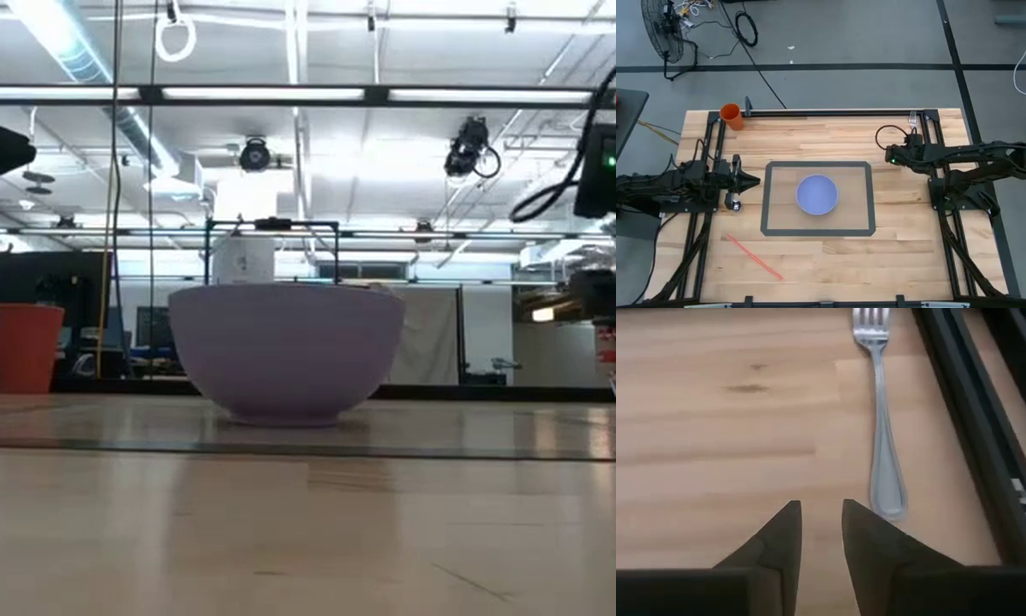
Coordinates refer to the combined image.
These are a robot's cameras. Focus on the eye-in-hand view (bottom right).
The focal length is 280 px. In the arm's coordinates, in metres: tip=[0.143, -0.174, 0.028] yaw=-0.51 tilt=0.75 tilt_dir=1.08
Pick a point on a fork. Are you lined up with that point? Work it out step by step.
Fork: pixel (881, 436)
Where the gripper would land if lowered vertically: (819, 531)
Error right in the image ≈ 0.042 m
Error up in the image ≈ 0.060 m
Image right, in the arm's axes = (cos(yaw), sin(yaw)) = (cos(-0.51), sin(-0.51)) = (0.873, -0.488)
Image up, in the arm's axes = (-sin(yaw), cos(yaw)) = (0.488, 0.873)
Move = error right * image right + error up * image up = 0.042 * (0.873, -0.488) + 0.060 * (0.488, 0.873) = (0.066, 0.032) m
New position = tip + move = (0.143, -0.174) + (0.066, 0.032) = (0.209, -0.142) m
Distance to move = sqrt(0.066^2 + 0.032^2) = 0.073 m
Lined up (within 0.02 m)? 0.073 >= 0.02, so no
